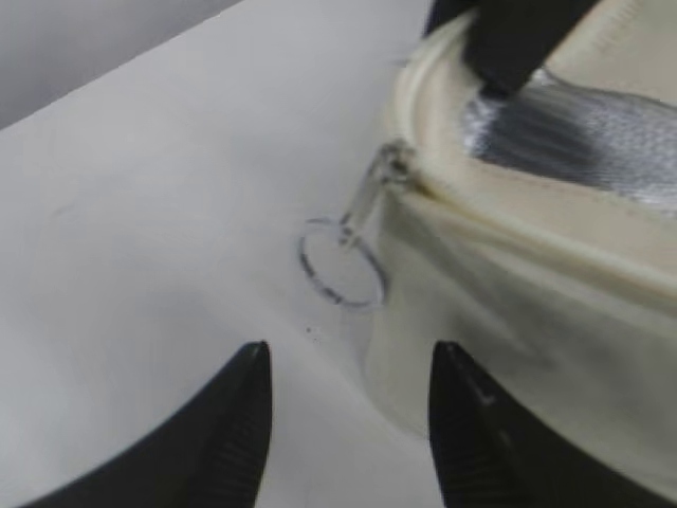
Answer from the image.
| depth order the point at (352, 347) vs the point at (514, 65) - farther | point at (352, 347) |
| depth reading for the point at (232, 157) (mm) | 296 |
| the point at (324, 243) depth (mm) | 260 |
| nearest pick (the point at (396, 183), the point at (274, 312)) | point at (396, 183) |
